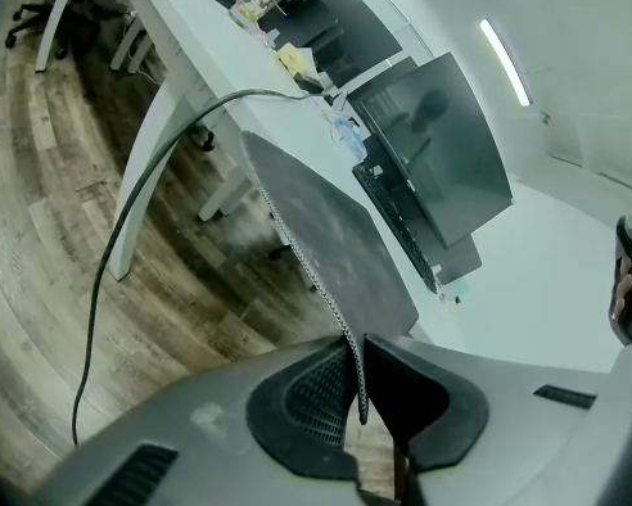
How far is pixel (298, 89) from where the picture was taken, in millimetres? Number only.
439

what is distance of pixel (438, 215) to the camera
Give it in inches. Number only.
23.0

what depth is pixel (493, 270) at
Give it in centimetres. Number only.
138.4

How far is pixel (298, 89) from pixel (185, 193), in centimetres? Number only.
78.6

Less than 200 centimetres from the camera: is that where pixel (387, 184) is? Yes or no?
Yes

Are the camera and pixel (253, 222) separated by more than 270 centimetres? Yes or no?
No

